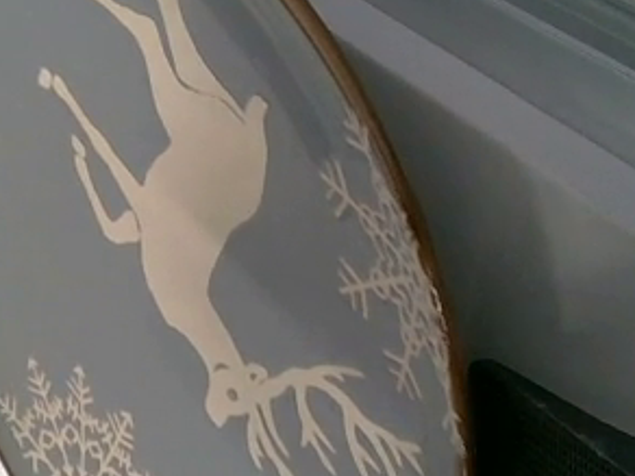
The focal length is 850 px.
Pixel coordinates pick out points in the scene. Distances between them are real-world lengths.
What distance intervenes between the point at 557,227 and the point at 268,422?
8.0 centimetres

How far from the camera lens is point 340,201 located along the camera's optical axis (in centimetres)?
14.5

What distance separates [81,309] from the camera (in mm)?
234

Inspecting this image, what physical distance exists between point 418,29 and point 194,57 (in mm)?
43

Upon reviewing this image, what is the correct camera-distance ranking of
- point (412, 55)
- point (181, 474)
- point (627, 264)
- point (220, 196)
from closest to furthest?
1. point (627, 264)
2. point (412, 55)
3. point (220, 196)
4. point (181, 474)

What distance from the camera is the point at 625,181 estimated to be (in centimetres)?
13.1

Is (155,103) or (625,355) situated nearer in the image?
(625,355)

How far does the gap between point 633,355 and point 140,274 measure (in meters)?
0.119

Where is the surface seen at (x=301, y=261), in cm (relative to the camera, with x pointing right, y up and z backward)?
(-0.3, -0.5, -15.9)

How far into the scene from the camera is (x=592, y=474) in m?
0.098

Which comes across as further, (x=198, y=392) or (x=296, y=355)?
(x=198, y=392)

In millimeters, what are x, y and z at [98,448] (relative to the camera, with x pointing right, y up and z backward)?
(-65, -62, -245)

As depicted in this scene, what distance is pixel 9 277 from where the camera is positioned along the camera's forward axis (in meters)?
0.250

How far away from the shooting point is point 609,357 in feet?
0.441

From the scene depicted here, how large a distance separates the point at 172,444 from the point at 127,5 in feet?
0.364

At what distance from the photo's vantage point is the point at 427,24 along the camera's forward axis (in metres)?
0.151

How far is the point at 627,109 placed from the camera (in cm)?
13.1

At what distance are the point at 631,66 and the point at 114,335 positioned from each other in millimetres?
148

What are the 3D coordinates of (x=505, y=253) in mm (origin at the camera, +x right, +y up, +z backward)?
(30, -3, -142)

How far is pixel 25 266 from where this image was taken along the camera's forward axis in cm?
24.4

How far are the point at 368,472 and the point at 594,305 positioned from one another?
0.174 feet

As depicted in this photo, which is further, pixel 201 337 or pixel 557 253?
pixel 201 337

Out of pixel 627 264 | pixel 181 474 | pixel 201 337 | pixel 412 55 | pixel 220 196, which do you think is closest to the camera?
pixel 627 264
